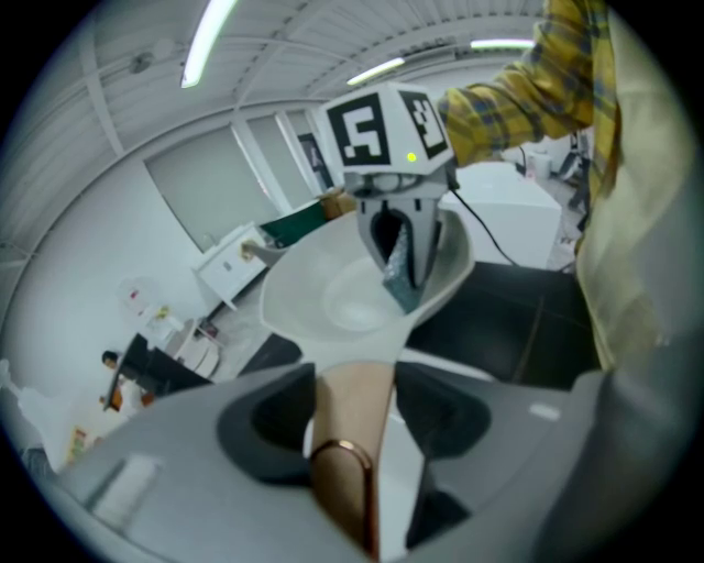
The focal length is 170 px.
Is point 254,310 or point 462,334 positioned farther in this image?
point 254,310

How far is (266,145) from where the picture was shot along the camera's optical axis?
228.2 cm

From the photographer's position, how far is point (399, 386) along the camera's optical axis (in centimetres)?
8.4

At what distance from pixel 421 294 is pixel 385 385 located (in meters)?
0.137

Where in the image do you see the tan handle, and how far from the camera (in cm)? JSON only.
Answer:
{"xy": [350, 401], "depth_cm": 8.3}

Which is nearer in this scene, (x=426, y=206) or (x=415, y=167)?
(x=415, y=167)

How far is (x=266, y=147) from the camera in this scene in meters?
2.294

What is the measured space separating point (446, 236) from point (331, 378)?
225 millimetres

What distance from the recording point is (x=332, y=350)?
120 mm

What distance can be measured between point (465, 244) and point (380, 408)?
170 millimetres

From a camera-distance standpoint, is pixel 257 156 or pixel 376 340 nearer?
pixel 376 340

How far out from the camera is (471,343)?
6.81 inches

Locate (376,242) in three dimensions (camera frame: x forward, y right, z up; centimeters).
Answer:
(19.7, 2.7, 4.8)

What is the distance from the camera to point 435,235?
154 millimetres

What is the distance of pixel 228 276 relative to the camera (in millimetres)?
1918

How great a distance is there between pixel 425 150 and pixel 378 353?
0.139 m

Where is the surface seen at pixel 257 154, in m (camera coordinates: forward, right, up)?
(2.216, -1.672, 2.214)

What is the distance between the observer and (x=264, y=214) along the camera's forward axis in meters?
2.661
